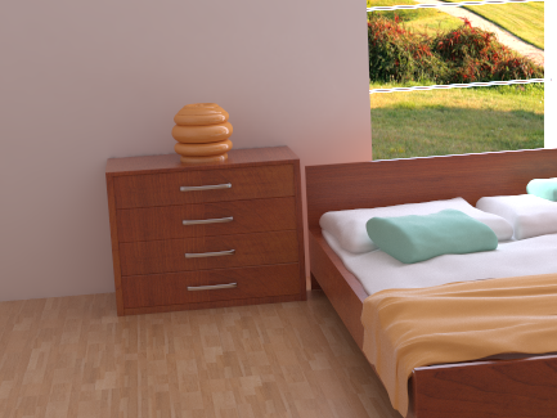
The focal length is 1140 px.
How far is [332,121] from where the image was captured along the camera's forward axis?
521cm

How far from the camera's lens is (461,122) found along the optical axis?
7432 mm

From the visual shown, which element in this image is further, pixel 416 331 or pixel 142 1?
pixel 142 1

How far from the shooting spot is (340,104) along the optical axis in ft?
17.1

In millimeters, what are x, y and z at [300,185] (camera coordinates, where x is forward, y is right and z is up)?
(4822, 92, 97)

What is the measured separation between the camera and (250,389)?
12.7 ft

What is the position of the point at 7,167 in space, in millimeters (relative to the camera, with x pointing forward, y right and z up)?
(5066, -1207, 183)

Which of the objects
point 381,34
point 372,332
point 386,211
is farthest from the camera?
point 381,34

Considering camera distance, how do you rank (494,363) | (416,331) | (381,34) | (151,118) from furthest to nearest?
(381,34), (151,118), (416,331), (494,363)

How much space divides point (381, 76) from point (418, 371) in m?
4.41

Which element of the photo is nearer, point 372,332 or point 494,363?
point 494,363

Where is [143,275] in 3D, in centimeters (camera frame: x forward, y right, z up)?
(482, -57, -28)

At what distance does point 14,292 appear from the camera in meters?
5.17

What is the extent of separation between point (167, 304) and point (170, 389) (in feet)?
3.17

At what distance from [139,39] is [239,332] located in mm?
1417

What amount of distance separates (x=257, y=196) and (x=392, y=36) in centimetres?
280

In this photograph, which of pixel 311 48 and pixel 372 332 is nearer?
pixel 372 332

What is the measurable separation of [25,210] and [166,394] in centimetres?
158

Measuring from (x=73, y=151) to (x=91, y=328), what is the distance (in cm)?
87

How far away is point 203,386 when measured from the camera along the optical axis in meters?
3.93

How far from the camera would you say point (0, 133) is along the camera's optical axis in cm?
503

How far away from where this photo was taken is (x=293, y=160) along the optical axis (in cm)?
480

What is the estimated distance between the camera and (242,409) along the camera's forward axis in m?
3.70
